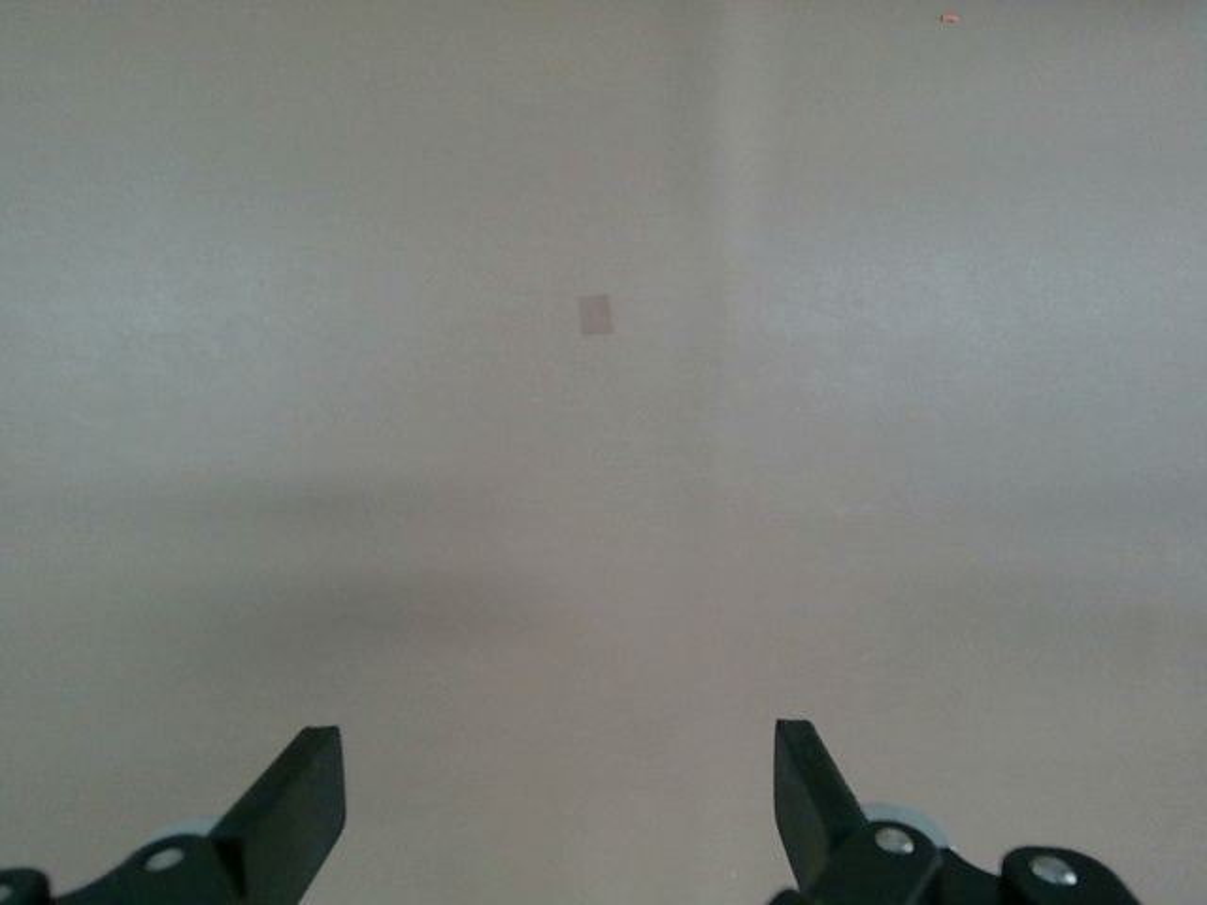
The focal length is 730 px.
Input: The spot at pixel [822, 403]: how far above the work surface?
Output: 0 millimetres.
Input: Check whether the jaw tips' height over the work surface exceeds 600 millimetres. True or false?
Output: False.
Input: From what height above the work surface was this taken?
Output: 570 millimetres.
